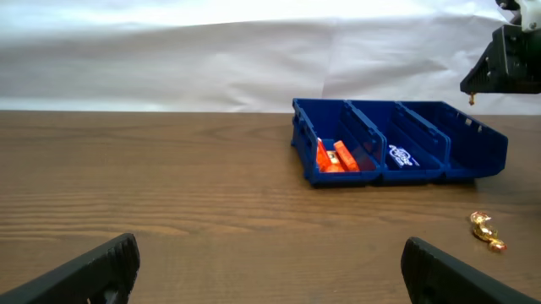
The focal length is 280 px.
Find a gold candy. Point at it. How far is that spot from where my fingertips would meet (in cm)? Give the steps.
Where the fingertips would meet: at (265, 254), depth ≈ 9.6 cm
Gold candy: at (487, 229), depth ≈ 33.5 cm
Ahead = object depth - fingertip depth = 33.5 - 9.6 = 23.9 cm
Right of the fingertips ≈ 27.5 cm
Down from the fingertips ≈ 5.9 cm
Total distance = sqrt(ahead^2 + right^2 + down^2) = sqrt(23.9^2 + 27.5^2 + 5.9^2) = 36.9 cm
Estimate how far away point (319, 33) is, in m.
0.55
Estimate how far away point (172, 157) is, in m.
0.46
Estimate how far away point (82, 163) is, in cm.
42.6
